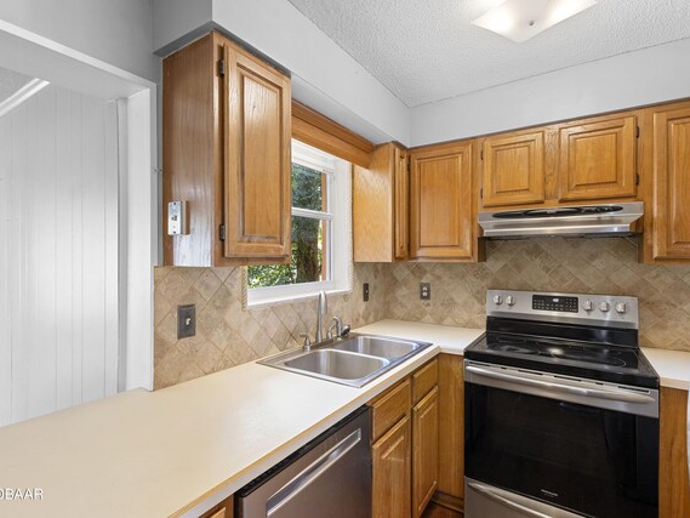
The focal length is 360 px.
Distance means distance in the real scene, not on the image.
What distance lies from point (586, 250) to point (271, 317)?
1885mm

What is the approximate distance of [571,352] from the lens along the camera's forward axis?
6.41 ft

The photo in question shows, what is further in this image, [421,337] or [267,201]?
[421,337]

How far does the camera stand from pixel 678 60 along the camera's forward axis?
5.92ft

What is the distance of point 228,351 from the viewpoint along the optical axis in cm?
160

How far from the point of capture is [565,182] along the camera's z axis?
203cm

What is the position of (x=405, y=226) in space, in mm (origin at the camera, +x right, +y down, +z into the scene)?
(405, -221, 2464)

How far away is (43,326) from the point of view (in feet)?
5.96

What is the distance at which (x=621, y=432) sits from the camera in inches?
62.5

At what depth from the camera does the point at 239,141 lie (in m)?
1.26

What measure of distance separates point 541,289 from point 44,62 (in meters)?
2.61

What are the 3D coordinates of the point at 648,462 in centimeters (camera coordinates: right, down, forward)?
(125, 84, 154)

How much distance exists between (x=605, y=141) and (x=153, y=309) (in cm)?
231

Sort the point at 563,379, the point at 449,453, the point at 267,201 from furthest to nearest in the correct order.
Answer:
the point at 449,453, the point at 563,379, the point at 267,201

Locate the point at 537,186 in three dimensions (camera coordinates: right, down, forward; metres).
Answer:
(1.09, -0.41, 2.09)

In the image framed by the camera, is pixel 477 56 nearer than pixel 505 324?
Yes

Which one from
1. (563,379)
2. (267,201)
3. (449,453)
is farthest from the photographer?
(449,453)

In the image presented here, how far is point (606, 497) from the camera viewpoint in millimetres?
1615

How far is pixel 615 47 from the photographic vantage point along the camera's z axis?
185cm

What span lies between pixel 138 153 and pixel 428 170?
1740mm

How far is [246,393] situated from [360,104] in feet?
5.00

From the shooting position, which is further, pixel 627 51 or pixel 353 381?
pixel 627 51

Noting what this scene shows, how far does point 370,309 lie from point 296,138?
54.6 inches
